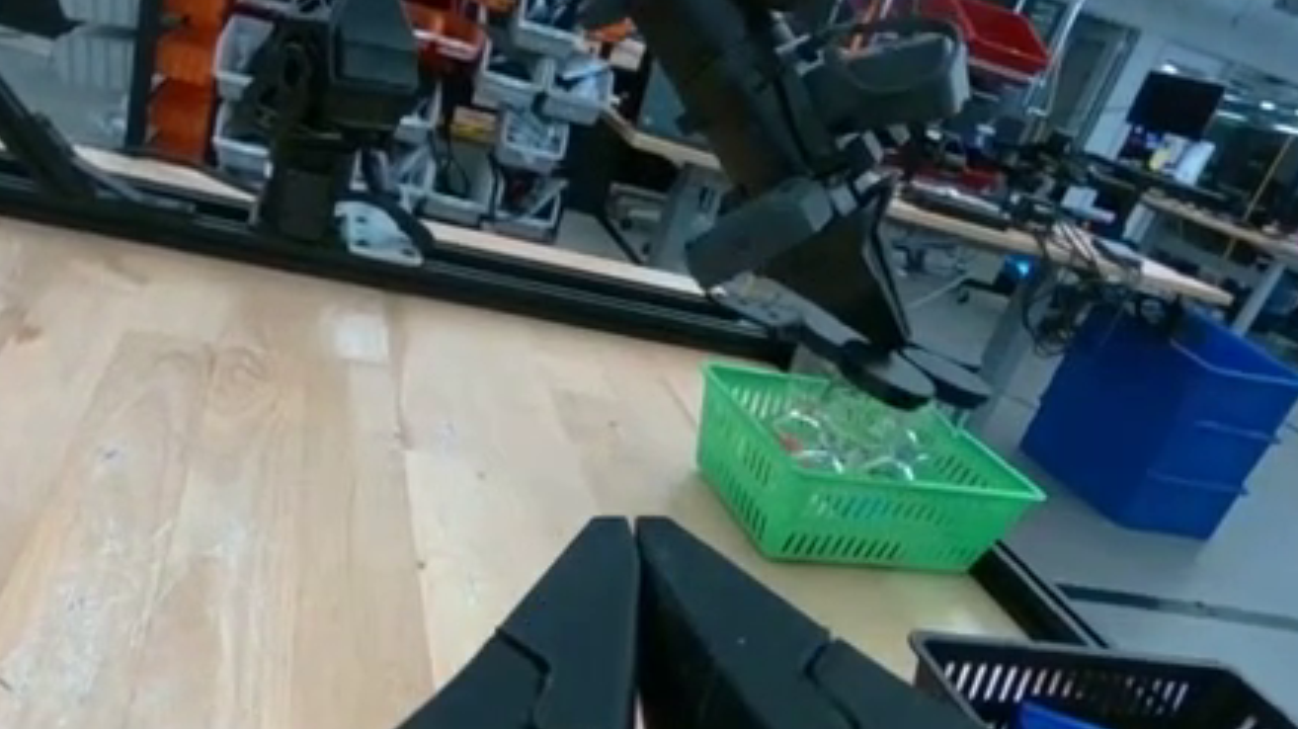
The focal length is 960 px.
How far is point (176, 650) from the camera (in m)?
0.310
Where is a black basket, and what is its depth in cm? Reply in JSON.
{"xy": [1177, 706], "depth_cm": 37.3}
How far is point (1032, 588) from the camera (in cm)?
47.4
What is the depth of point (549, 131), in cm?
223.4
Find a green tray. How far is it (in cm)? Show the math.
Position in the image: (816, 517)
Edge pixels: (698, 453), (1029, 508)
Apparent size = √((1029 - 698)² + (508 - 453)²) = 336 px
Actual size ≈ 16.6 cm
Depth = focal length · actual size / apparent size = 960 · 16.6 / 336 = 47.4 cm
